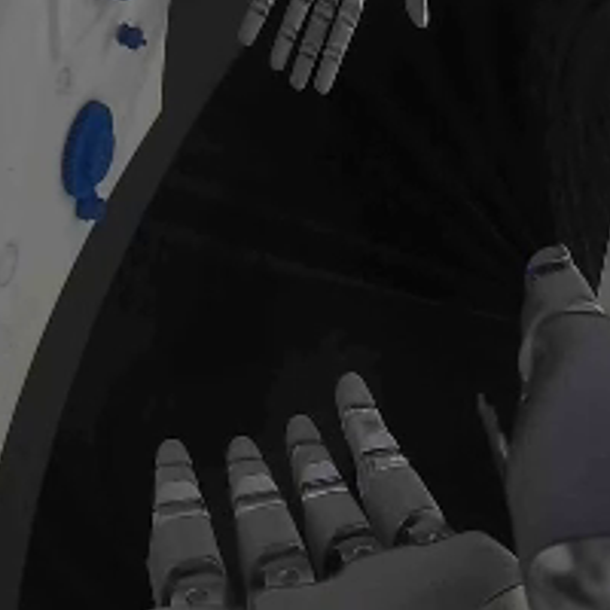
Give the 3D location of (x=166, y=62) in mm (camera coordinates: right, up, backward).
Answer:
(-156, 194, -405)

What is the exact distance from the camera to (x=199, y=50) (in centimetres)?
50.0

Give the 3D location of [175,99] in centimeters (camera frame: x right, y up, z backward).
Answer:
(-16.5, 19.1, -47.8)

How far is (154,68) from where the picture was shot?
0.38m

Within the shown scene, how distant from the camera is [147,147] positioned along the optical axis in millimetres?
448

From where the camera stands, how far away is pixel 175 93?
0.47 m

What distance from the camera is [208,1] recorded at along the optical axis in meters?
0.46

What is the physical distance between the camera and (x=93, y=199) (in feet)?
1.04

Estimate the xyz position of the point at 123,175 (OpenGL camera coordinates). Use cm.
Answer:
(-18.7, 9.9, -40.4)

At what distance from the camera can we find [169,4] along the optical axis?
1.149ft

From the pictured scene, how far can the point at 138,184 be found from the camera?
1.497 ft

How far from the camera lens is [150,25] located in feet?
1.09
